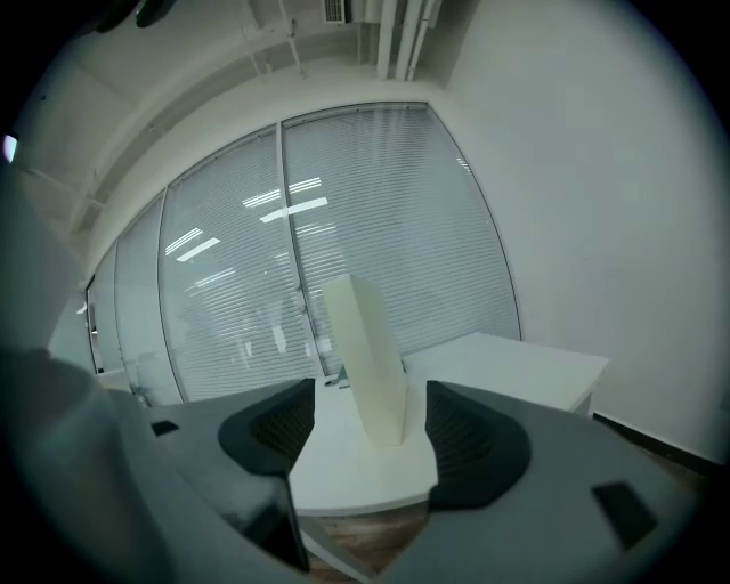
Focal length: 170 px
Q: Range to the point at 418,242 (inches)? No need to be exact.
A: 32 inches
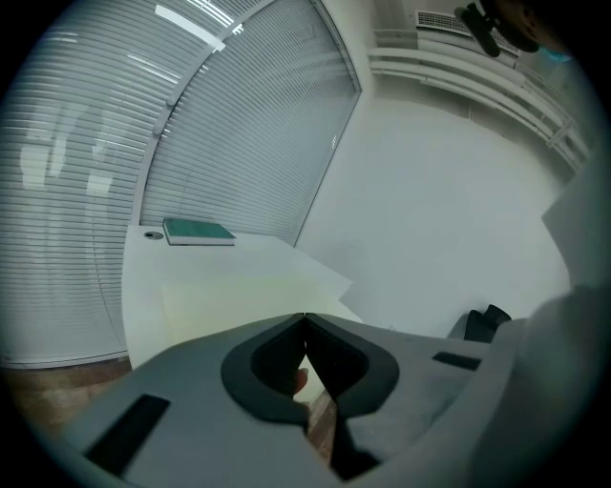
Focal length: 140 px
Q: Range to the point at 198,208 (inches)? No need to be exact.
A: 21 inches
